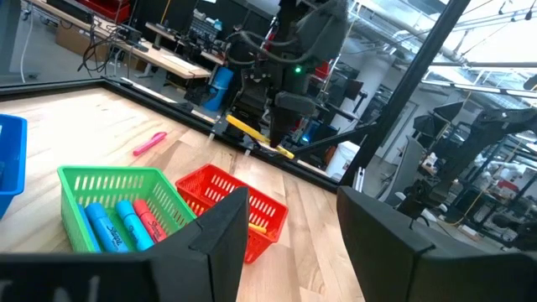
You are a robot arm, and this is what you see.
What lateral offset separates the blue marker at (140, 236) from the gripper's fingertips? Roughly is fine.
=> left 15 centimeters
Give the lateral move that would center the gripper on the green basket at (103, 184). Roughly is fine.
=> left 20 centimeters
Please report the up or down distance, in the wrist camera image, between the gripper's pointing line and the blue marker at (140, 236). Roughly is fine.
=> down 13 centimeters
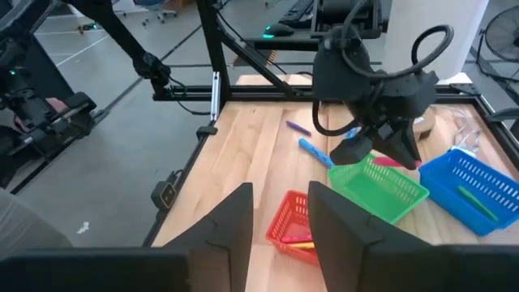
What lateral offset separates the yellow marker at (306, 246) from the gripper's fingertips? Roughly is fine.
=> right 8 centimeters
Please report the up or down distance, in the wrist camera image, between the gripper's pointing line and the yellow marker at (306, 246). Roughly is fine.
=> down 27 centimeters
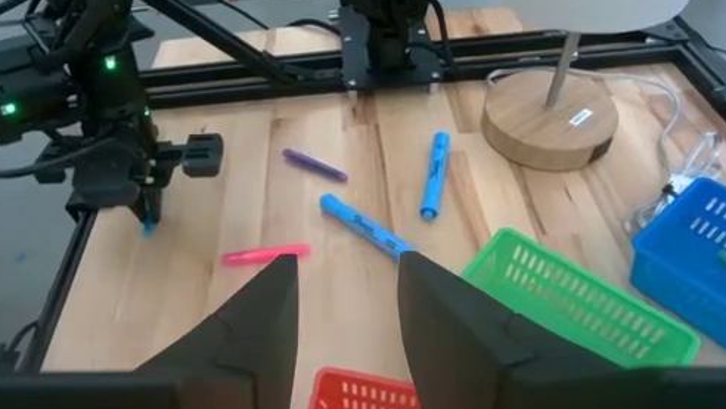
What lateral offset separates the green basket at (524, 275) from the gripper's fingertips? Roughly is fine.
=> right 18 centimeters
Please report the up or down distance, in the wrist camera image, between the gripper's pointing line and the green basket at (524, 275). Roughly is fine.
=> down 16 centimeters
